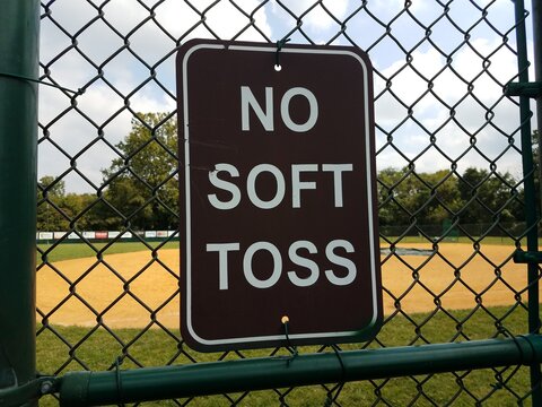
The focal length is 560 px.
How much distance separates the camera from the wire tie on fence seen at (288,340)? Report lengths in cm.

82.8

